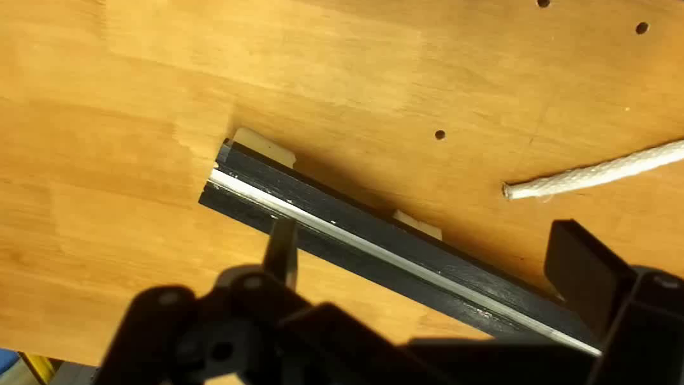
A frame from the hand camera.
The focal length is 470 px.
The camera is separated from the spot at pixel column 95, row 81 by 16.7 inches.
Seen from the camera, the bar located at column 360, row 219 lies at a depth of 16.2 inches.
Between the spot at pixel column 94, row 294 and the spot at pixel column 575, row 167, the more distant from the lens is the spot at pixel column 94, row 294.
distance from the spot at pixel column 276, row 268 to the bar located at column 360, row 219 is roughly 11.4 inches
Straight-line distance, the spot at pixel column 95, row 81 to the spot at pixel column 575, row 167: 17.6 inches.
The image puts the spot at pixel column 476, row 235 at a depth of 19.0 inches.
